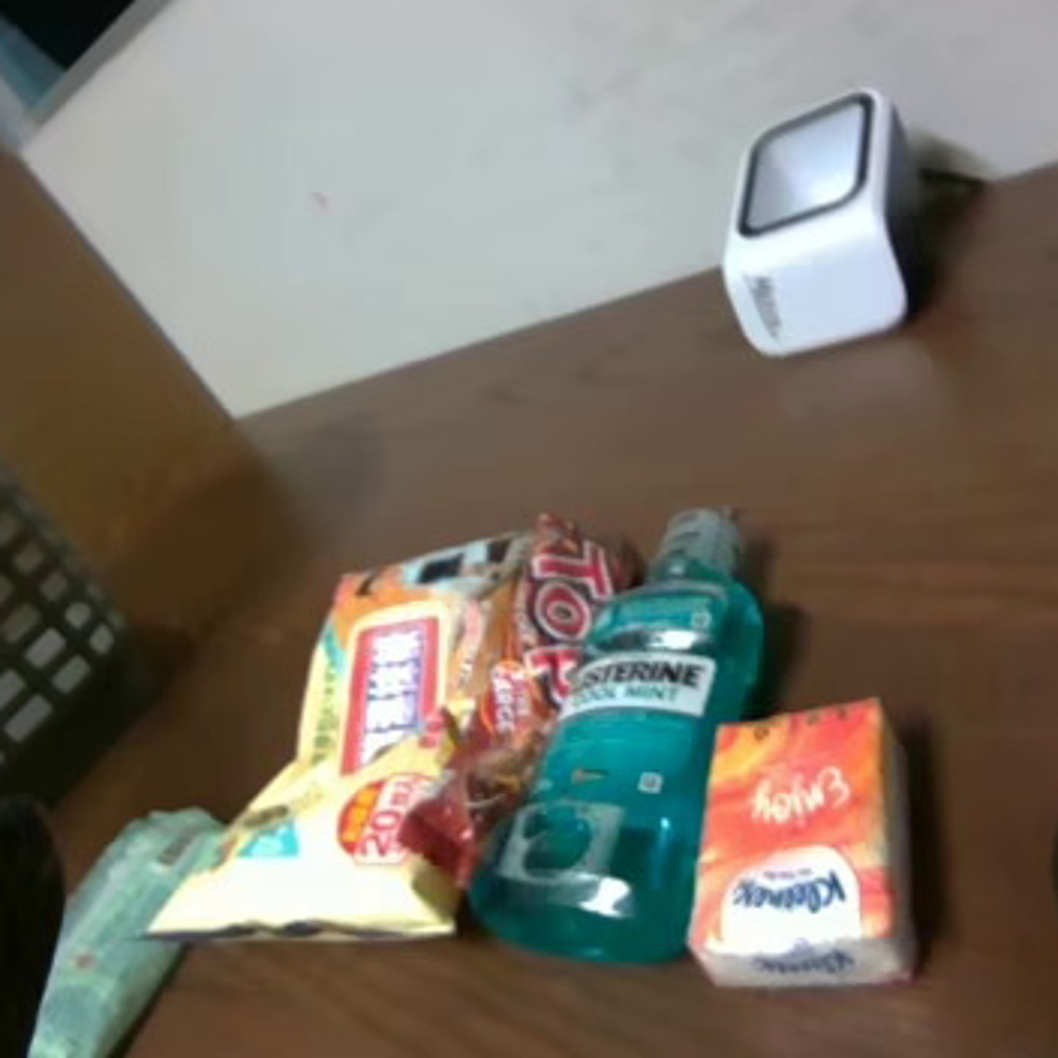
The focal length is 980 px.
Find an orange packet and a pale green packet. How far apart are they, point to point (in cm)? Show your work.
Orange packet: pixel (804, 837), depth ≈ 25.3 cm
Pale green packet: pixel (109, 963), depth ≈ 38.3 cm
Difference across the image ≈ 25.7 cm
Depth difference = 38.3 − 25.3 = 13.0 cm
Total distance = √(difference across the image² + depth difference²) = √(25.7² + 13.0²) = 28.8 cm
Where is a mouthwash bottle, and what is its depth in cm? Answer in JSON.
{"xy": [584, 882], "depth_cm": 27.5}
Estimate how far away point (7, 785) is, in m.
0.55
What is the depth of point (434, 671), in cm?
40.5
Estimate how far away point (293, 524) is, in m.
0.73
